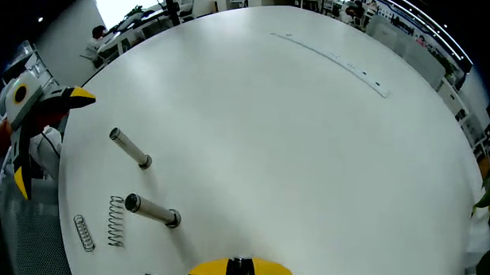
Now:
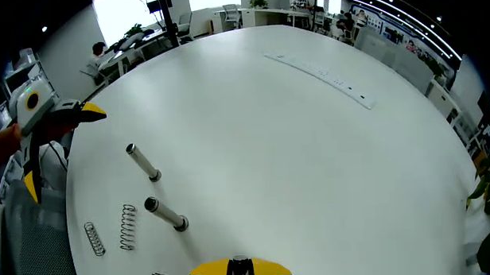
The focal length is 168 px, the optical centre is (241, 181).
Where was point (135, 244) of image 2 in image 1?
[124, 240]
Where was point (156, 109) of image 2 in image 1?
[151, 88]
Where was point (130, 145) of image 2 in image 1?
[115, 129]
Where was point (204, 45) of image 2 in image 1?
[207, 23]
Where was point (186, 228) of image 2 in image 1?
[178, 224]
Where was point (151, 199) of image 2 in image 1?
[132, 196]
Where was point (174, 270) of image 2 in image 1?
[165, 271]
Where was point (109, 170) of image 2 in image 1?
[99, 157]
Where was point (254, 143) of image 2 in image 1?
[259, 125]
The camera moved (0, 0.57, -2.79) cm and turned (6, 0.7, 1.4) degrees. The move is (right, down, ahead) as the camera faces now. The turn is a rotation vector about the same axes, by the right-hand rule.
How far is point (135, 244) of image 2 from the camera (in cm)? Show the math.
Match in image 1: (124, 240)
Lens distortion: too large to triangulate
Depth ~ 15.2 cm
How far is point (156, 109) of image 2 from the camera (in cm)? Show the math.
Match in image 1: (151, 88)
Lens distortion: too large to triangulate
Depth ~ 26.8 cm
